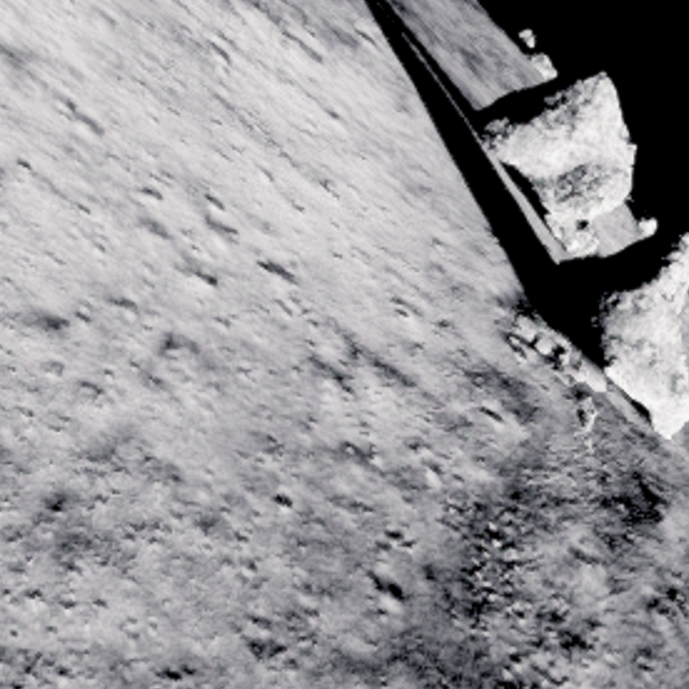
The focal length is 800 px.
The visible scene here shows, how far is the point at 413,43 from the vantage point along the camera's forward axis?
145 ft

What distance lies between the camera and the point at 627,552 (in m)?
25.8

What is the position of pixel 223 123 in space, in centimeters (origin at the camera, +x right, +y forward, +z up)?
(-305, 1960, 564)

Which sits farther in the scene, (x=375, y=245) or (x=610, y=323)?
(x=610, y=323)

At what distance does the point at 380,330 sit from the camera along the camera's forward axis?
70.5 feet

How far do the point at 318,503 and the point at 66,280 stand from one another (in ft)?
21.5

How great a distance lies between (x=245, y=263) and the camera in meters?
17.7

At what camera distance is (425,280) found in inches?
993

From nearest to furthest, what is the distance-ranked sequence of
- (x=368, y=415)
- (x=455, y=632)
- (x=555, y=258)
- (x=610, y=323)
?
(x=455, y=632)
(x=368, y=415)
(x=610, y=323)
(x=555, y=258)

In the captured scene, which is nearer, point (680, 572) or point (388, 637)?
point (388, 637)

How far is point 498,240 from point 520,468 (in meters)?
11.6

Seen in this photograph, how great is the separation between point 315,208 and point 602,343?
13.3m

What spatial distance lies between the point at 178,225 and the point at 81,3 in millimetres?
5680

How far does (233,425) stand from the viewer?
48.8ft

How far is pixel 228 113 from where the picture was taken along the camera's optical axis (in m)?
20.0

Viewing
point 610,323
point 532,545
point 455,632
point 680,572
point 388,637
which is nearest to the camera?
point 388,637

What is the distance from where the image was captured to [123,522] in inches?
459

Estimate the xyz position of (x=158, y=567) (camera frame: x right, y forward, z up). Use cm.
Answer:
(-275, 1188, -319)

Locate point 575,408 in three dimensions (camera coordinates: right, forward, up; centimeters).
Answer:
(726, 2888, -182)

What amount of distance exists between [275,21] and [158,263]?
14.1 meters

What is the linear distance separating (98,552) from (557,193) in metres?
34.6

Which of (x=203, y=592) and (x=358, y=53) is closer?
(x=203, y=592)

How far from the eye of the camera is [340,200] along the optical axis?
23238mm
